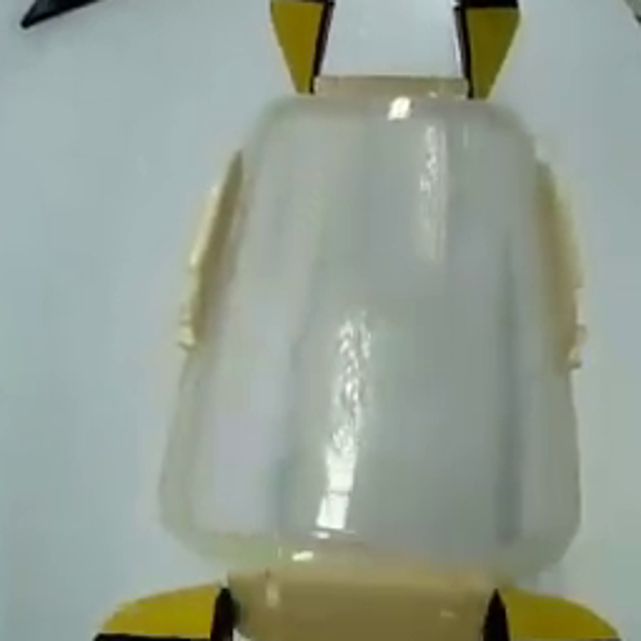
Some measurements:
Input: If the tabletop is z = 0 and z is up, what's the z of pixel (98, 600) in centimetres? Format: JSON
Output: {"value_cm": 0.0}
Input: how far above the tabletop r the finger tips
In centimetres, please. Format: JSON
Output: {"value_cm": 11.4}
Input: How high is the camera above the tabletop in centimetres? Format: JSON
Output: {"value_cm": 24.7}
